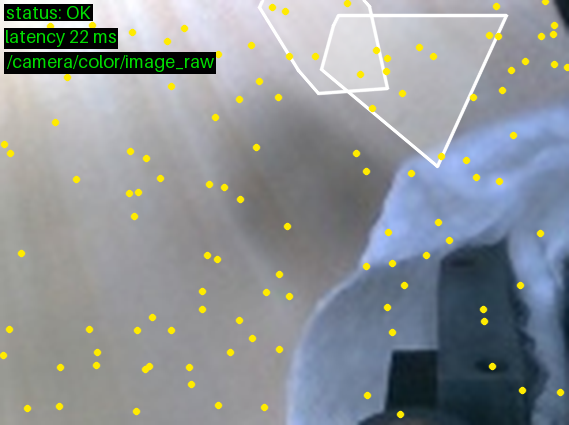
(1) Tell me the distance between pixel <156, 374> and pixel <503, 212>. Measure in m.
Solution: The straight-line distance between pixel <156, 374> and pixel <503, 212> is 0.080 meters.
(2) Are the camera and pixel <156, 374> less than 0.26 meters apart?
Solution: yep
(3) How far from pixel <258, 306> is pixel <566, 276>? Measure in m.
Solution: The real-world distance between pixel <566, 276> and pixel <258, 306> is approximately 0.072 meters.
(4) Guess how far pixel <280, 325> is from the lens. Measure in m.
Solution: Judging by eye, pixel <280, 325> is 0.139 meters from the camera.
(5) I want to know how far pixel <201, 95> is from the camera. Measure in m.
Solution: In this image, the depth of pixel <201, 95> is roughly 0.183 meters.
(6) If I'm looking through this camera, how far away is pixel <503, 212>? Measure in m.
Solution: The estimated depth of pixel <503, 212> from the camera is 0.084 meters.
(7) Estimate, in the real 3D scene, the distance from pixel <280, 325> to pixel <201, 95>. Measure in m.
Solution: The estimated distance from pixel <201, 95> to pixel <280, 325> is 0.064 meters.
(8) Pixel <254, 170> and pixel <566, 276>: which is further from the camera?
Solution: Seen from the camera, of pixel <254, 170> and pixel <566, 276> the further one is pixel <254, 170>.
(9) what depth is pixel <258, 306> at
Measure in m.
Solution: Along the camera's viewing axis, pixel <258, 306> is 0.143 meters out.
